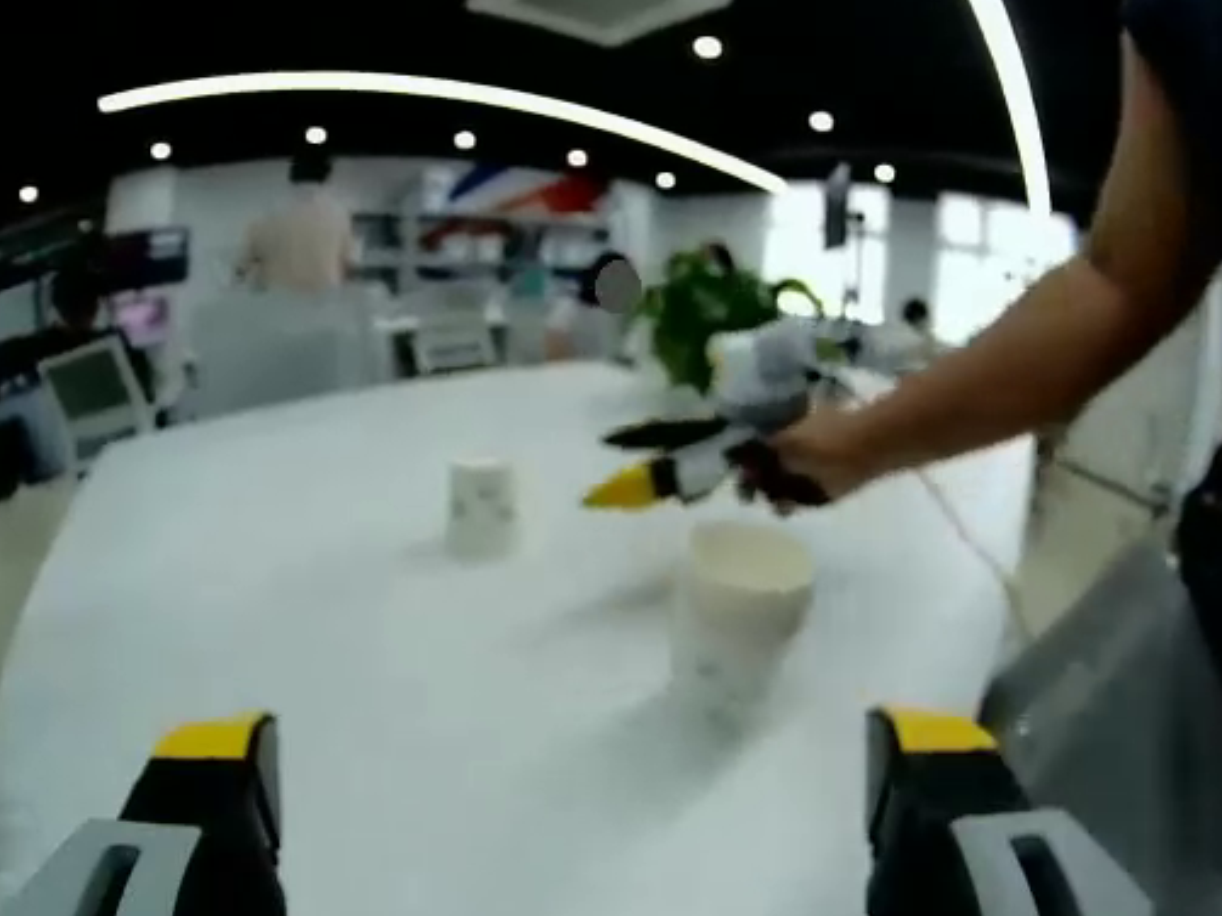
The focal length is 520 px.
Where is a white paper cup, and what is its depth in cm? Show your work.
Position in the image: (482, 518)
Edge pixels: (450, 509), (516, 509)
Apparent span = 516 - 450 = 66 px
Real span ≈ 5.6 cm
Depth = focal length * real span / apparent span = 520 * 5.6 / 66 = 44.1 cm
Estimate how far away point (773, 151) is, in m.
4.254
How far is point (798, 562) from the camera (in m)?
0.234
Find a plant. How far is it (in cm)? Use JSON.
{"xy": [703, 302], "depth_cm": 75.7}
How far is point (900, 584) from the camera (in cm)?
40.4
